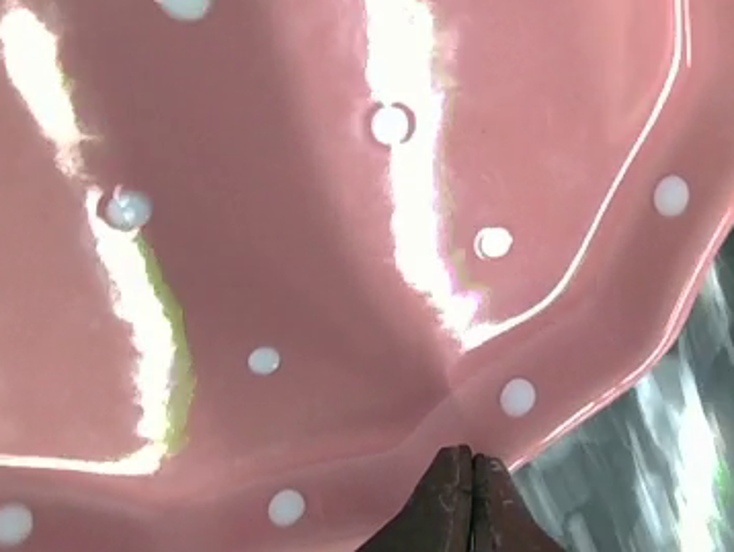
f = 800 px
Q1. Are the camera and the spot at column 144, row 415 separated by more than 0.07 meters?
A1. yes

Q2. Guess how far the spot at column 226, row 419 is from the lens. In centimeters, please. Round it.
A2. approx. 15 centimeters

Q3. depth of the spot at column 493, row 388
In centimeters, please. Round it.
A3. approx. 15 centimeters

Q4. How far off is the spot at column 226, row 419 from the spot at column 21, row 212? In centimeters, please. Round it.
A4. approx. 5 centimeters

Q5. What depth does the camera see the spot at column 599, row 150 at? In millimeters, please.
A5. approx. 144 millimeters

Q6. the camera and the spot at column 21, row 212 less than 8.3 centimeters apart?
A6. no

